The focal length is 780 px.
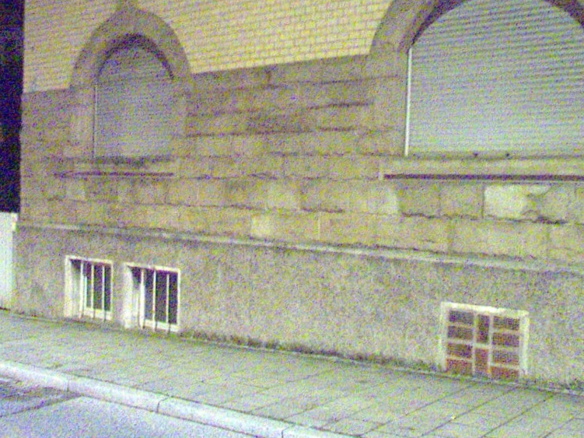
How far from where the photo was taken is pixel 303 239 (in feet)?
25.2

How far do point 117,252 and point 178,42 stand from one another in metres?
2.56

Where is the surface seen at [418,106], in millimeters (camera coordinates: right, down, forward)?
(1152, -995, 7165)

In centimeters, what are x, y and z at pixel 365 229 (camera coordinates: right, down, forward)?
(67, 9, 724)

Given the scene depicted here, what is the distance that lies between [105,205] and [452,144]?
464 cm

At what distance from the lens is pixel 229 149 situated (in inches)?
326

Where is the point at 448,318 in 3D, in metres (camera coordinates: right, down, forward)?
(1.31, 0.82, 6.66)

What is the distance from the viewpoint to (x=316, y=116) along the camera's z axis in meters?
7.60

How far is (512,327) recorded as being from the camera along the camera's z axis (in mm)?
6307

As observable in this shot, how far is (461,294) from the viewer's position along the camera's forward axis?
6.58 metres

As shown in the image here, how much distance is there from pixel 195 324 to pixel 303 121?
2.54 meters

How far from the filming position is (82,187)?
32.3ft

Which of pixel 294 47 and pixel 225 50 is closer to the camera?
pixel 294 47

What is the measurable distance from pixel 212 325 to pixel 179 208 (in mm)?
1369

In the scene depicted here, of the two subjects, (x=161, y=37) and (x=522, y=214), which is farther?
(x=161, y=37)

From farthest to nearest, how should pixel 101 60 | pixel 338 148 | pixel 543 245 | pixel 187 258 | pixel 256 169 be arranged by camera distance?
pixel 101 60, pixel 187 258, pixel 256 169, pixel 338 148, pixel 543 245

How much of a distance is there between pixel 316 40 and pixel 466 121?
1.71 m

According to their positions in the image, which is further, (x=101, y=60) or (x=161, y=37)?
(x=101, y=60)

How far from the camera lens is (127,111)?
967 cm

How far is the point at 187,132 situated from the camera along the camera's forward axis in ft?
28.5

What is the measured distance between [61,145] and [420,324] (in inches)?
222

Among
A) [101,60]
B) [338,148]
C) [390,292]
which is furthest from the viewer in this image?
[101,60]

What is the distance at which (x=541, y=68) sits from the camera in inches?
254
